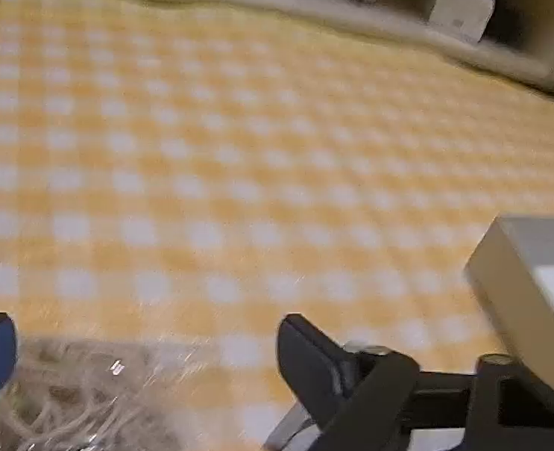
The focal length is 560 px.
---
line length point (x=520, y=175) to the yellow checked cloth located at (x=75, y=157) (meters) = 0.44
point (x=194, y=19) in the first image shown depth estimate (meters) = 0.53
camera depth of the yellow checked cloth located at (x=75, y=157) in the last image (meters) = 0.32
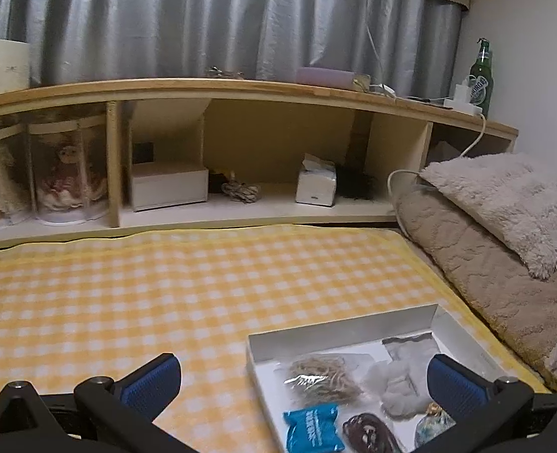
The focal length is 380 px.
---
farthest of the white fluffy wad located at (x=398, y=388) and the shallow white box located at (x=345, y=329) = shallow white box
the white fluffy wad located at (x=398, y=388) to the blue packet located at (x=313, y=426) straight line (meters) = 0.12
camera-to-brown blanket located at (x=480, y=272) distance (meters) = 0.62
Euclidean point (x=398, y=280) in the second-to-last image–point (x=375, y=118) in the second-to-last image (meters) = 0.20
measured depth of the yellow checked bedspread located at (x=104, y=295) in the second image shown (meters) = 0.54
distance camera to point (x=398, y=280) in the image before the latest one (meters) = 0.36
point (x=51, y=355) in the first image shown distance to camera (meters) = 0.19
